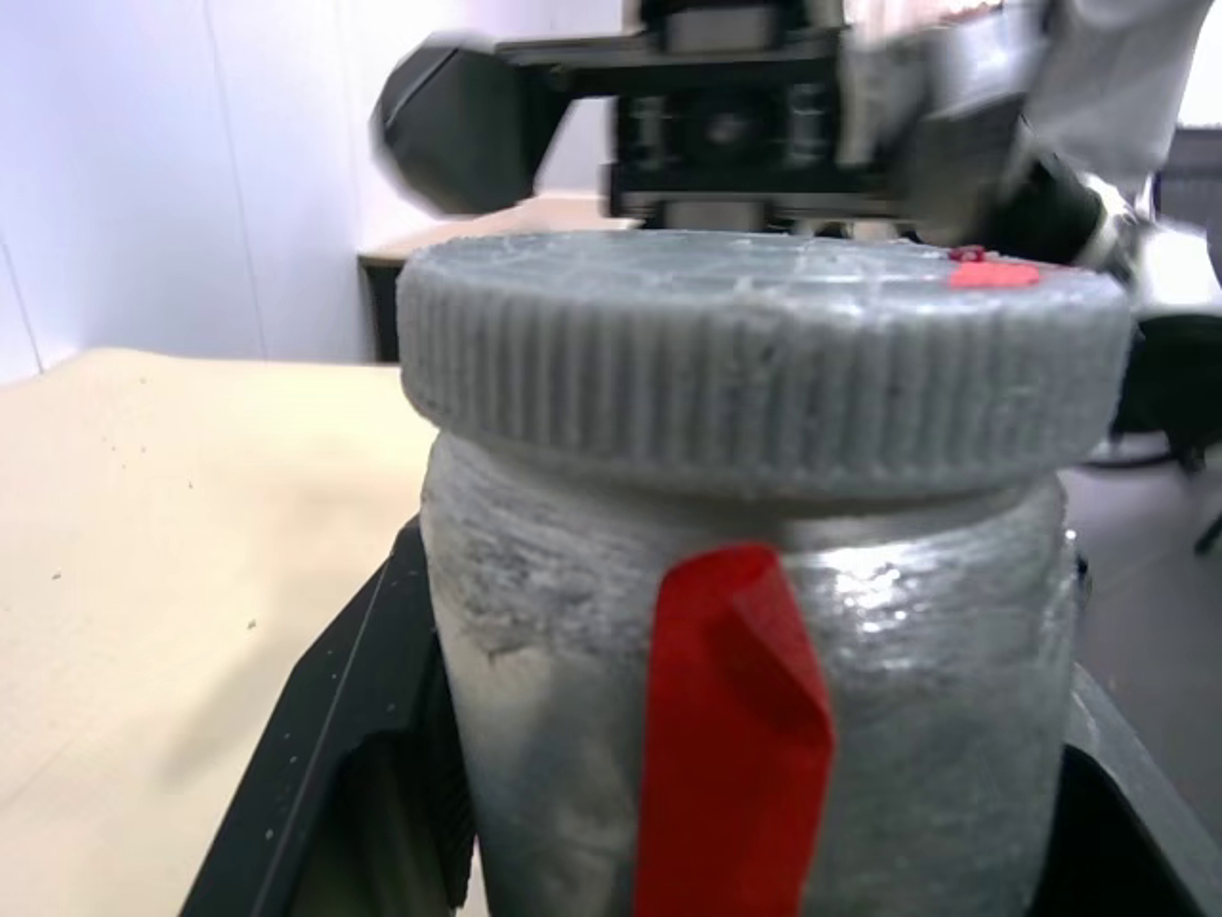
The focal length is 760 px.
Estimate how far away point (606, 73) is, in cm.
14.3
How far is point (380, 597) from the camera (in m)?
0.072
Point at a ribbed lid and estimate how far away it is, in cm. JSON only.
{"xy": [764, 344], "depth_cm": 5.4}
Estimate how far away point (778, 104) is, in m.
0.150
